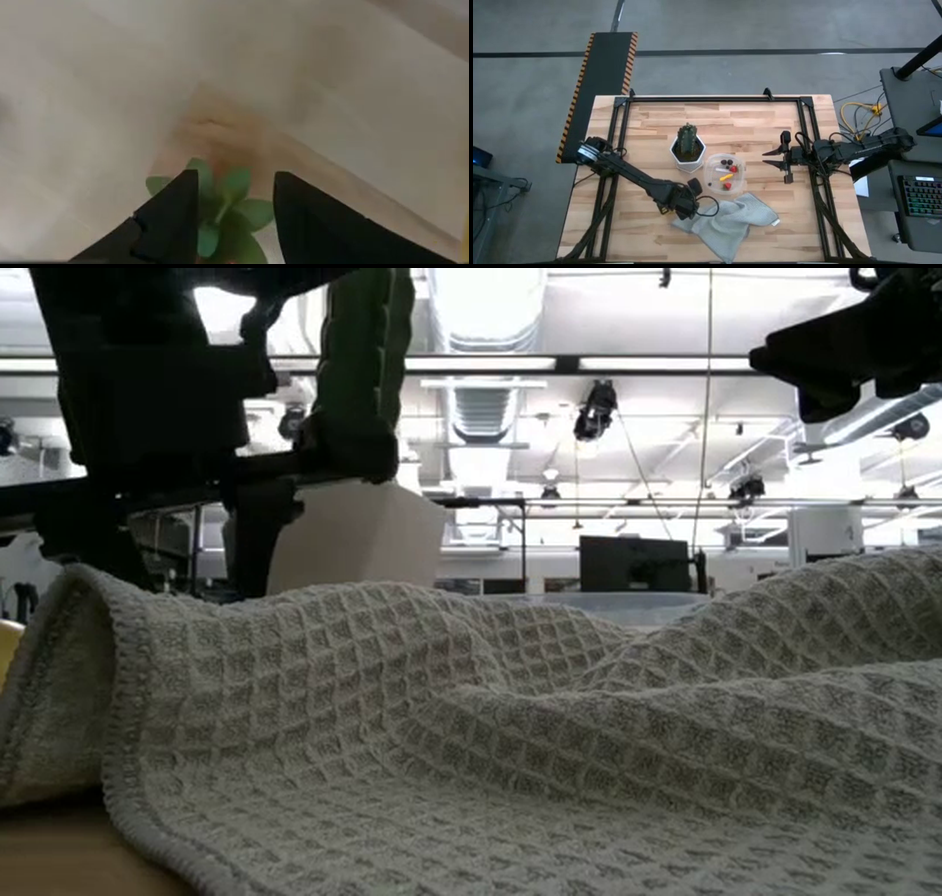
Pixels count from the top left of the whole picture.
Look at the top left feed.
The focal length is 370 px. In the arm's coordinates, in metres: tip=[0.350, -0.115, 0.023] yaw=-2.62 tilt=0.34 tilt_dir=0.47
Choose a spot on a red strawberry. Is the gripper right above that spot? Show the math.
Red strawberry: at (219, 227)
Going straight down, the gripper lands at: (250, 163)
Error right in the picture ≈ -0.005 m
Error up in the picture ≈ -0.013 m
Picture right, in the arm's axes = (cos(yaw), sin(yaw)) = (cos(-2.62), sin(-2.62)) = (-0.867, -0.498)
Picture up, in the arm's axes = (-sin(yaw), cos(yaw)) = (0.498, -0.867)
Move = error right × picture right + error up × picture up = -0.005 × (-0.867, -0.498) + (-0.013) × (0.498, -0.867) = (-0.002, 0.014) m
Target = tip + move = (0.350, -0.115) + (-0.002, 0.014) = (0.348, -0.101) m
Length of the move = √((-0.002)² + 0.014²) = 0.014 m
Lined up (within 0.02 m)? 0.014 < 0.02, so yes
